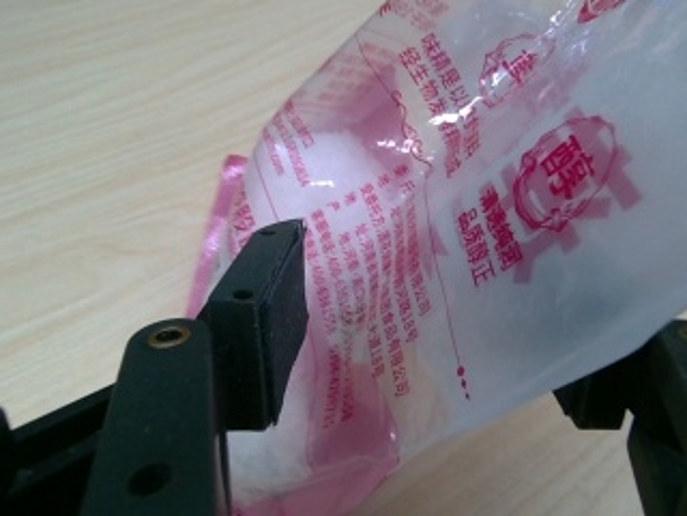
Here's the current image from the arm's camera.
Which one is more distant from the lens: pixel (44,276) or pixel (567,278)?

pixel (44,276)

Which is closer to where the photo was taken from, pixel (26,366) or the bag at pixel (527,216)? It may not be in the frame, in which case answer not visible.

the bag at pixel (527,216)

